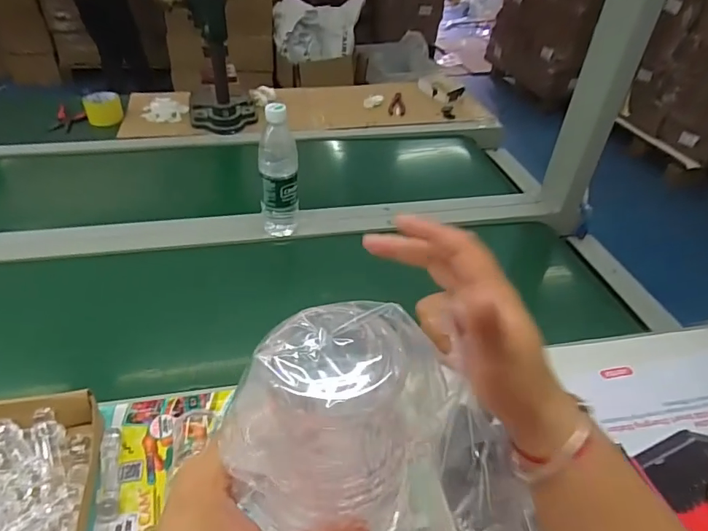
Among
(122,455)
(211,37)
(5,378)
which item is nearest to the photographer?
(122,455)

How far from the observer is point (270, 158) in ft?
2.484

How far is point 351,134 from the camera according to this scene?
1209 millimetres

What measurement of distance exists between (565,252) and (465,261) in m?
0.739

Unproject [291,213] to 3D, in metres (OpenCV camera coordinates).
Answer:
(-0.110, -0.092, 0.817)

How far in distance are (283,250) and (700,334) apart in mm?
678

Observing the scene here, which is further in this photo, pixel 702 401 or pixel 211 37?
pixel 211 37

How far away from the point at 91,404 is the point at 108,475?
0.252 ft

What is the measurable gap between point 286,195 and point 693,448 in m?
0.645

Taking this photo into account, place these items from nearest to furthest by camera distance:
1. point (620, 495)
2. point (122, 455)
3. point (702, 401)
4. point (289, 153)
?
1. point (620, 495)
2. point (122, 455)
3. point (702, 401)
4. point (289, 153)

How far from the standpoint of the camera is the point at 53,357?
91.0 centimetres

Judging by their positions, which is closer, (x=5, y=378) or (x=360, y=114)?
(x=5, y=378)

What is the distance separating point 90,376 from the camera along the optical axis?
0.951m

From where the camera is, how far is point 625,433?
0.582m

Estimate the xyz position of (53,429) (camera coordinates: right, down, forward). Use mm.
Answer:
(-319, 174, 487)

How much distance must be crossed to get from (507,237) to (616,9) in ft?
1.383

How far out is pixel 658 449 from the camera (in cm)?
56.6

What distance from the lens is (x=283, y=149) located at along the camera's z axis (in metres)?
0.758

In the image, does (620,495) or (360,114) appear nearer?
(620,495)

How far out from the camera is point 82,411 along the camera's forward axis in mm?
499

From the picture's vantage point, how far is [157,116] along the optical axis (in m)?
1.186

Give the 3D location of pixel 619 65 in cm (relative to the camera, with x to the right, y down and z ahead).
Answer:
(42.7, -32.4, 78.0)

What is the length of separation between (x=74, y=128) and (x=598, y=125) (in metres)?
1.207
